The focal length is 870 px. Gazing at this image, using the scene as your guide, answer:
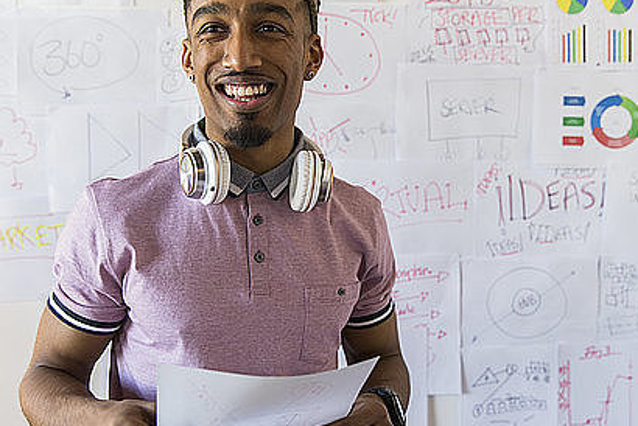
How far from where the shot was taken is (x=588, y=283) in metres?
2.13

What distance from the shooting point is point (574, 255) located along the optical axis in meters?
2.12

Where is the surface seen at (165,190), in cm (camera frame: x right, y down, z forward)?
(-20, -3, 114)

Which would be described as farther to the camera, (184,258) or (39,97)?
(39,97)

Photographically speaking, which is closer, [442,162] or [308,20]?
[308,20]

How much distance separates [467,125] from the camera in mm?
2082

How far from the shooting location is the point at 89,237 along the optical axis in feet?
3.61

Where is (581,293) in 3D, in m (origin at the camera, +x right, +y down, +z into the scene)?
(0.65, 0.20, 2.13)

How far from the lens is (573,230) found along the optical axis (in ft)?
6.95

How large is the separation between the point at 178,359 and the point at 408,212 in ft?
3.52

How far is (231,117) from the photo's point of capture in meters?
1.14

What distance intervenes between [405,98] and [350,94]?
0.13m

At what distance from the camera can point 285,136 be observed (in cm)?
121

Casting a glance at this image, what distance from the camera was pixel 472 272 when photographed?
2108mm

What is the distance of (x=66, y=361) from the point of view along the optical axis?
115 centimetres

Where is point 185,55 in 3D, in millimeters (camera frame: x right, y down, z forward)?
(-186, -222, 1225)

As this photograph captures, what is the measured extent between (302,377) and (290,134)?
1.25 feet

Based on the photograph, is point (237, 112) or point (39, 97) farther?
point (39, 97)

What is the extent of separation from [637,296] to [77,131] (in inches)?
55.5

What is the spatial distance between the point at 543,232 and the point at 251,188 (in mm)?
1155

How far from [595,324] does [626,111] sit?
534mm
